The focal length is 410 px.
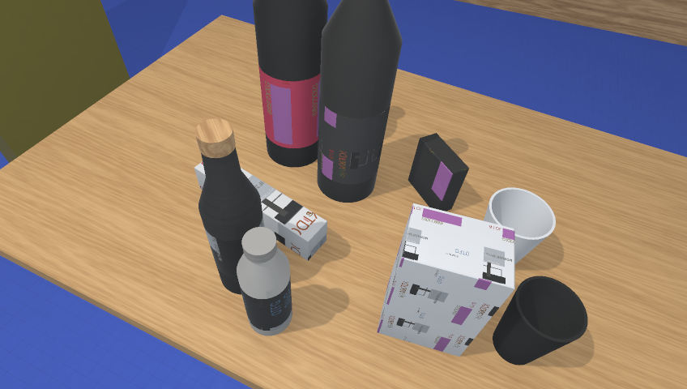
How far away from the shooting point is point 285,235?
1.710ft

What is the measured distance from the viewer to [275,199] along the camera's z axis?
533 mm

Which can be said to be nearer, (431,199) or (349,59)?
(349,59)

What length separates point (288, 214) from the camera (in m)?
0.519

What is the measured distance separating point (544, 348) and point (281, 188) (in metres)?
0.385

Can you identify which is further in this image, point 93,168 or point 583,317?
point 93,168

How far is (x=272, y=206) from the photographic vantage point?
1.724ft

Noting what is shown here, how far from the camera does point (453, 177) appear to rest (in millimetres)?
534

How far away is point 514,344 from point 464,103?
0.476m

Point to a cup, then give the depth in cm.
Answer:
(522, 217), 53.4 cm

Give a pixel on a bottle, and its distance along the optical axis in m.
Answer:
[225, 198], 0.374 m

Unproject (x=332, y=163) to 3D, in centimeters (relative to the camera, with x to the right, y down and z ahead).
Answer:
(-1.4, -4.1, 54.4)

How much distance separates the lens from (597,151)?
0.708 m

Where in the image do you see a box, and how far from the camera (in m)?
(437,173), 0.556 m

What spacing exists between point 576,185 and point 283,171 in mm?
460

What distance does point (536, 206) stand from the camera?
1.681 feet

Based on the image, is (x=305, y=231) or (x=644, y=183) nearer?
(x=305, y=231)

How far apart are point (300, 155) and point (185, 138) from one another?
0.642 feet

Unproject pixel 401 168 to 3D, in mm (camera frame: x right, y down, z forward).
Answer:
(91, -41, 649)

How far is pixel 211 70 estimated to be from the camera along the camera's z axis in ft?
2.564
